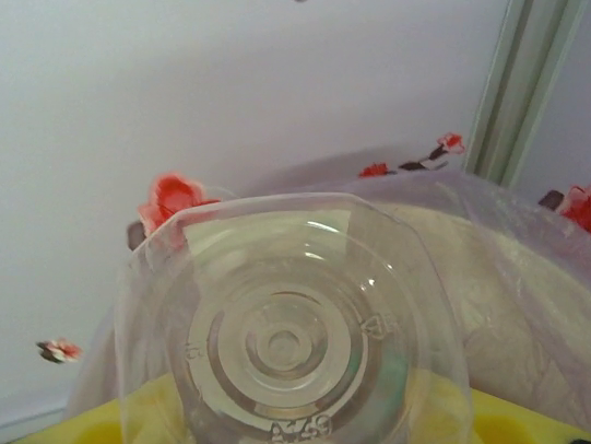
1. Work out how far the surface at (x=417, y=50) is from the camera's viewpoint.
12.2in.
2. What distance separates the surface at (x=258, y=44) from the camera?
10.9in.
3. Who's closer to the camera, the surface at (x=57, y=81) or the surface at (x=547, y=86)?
The surface at (x=57, y=81).
